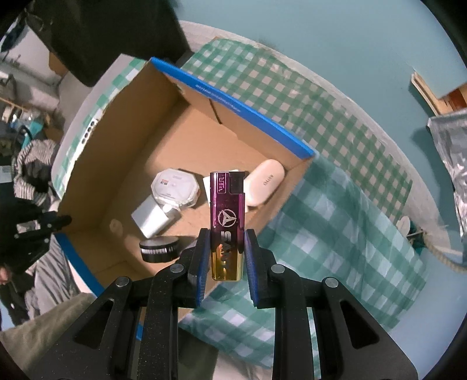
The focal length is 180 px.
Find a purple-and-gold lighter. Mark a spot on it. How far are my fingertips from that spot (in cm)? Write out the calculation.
Where the fingertips would meet: pixel (227, 238), depth ≈ 12.9 cm
Purple-and-gold lighter: pixel (227, 195), depth ≈ 11.3 cm
Forward = object depth - fingertip depth = 11.3 - 12.9 = -1.6 cm
Right of the fingertips ≈ 0.0 cm
Down from the fingertips ≈ -3.2 cm
Total distance = √(forward² + right² + down²) = √((-1.6)² + 0.0² + (-3.2)²) = 3.6 cm
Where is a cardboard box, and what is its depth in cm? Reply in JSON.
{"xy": [167, 119], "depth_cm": 27.8}
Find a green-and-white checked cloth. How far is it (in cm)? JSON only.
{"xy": [328, 230], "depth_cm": 24.1}
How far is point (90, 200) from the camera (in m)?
0.24
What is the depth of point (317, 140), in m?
0.56
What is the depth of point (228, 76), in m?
0.63
